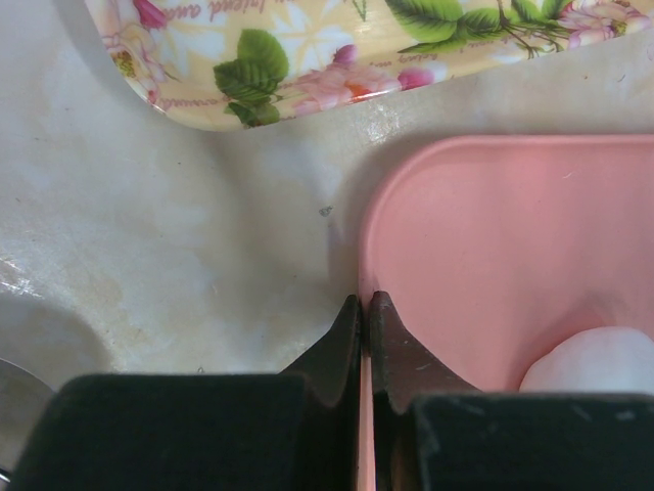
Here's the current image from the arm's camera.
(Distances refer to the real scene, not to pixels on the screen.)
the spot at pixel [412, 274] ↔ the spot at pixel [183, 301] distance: 2.9 in
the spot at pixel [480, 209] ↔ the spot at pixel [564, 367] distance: 2.9 in
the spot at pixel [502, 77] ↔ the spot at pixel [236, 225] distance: 4.0 in
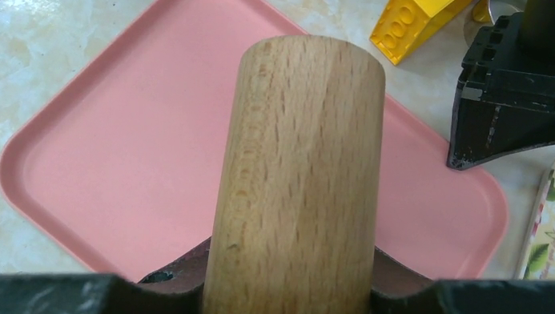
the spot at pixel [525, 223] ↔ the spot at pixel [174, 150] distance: 10.7 in
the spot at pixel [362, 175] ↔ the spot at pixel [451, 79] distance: 10.1 in
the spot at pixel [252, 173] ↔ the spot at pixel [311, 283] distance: 0.8 in
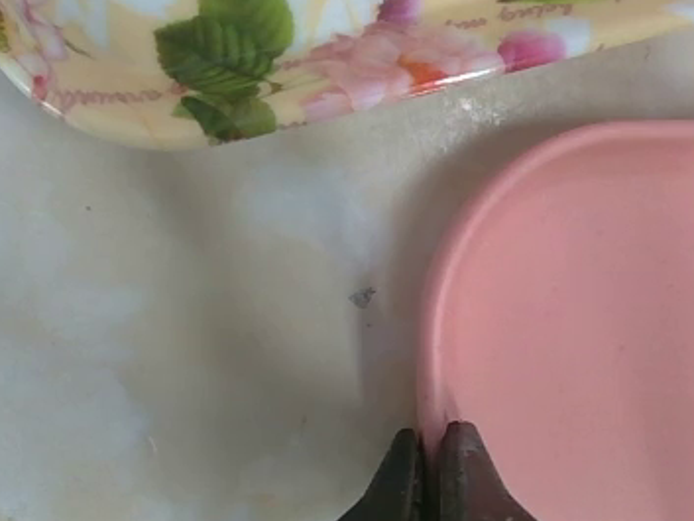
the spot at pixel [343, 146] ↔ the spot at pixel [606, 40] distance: 1.7 in
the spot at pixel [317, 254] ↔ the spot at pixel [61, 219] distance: 1.5 in
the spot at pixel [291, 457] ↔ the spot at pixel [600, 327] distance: 2.4 in
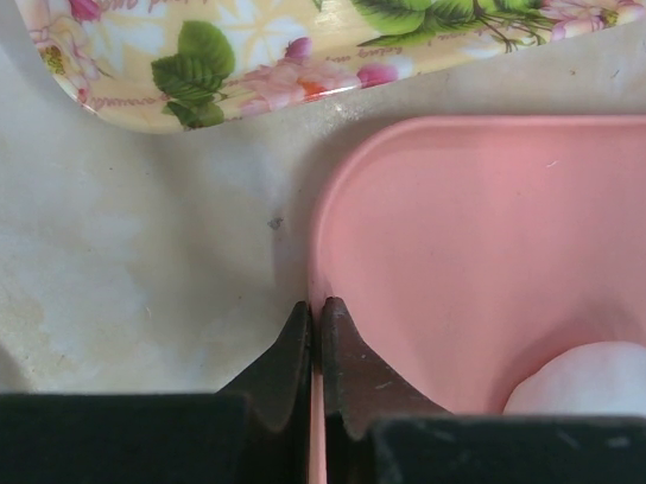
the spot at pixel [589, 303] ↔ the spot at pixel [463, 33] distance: 4.5 in
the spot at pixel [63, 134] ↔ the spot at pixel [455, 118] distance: 4.2 in
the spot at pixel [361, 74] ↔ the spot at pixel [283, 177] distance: 1.4 in
